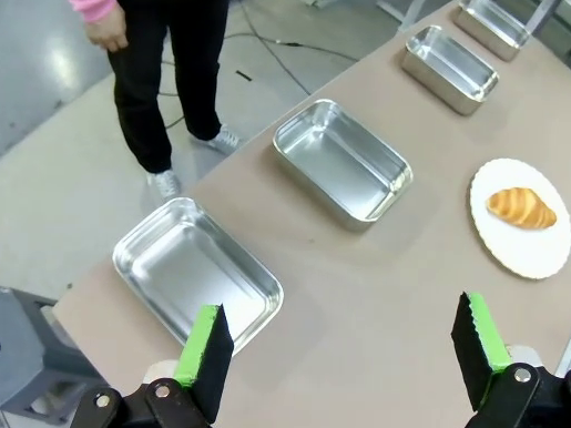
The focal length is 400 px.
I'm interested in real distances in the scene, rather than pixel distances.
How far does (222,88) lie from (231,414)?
1.570 m

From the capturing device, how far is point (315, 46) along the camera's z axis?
1949mm

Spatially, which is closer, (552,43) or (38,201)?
(38,201)

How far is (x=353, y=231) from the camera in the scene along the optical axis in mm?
554

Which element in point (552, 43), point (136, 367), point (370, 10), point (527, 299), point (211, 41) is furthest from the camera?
point (552, 43)

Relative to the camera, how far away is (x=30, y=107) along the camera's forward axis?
1.591 meters

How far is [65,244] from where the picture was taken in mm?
1381

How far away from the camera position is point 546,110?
74.4cm

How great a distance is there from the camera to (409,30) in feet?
2.545

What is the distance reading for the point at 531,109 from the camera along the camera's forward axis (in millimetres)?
736

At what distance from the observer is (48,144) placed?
1.529 meters

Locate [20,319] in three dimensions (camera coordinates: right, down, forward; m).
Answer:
(-0.656, 0.262, 0.819)

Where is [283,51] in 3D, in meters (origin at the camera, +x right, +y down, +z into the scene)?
(-0.019, -0.812, 1.904)

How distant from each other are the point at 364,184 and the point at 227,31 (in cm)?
166.1

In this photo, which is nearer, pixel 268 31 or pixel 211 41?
pixel 211 41

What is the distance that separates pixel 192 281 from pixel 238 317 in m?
0.073

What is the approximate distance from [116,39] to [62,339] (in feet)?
2.475

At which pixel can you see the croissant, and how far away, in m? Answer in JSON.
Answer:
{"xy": [521, 207], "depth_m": 0.568}
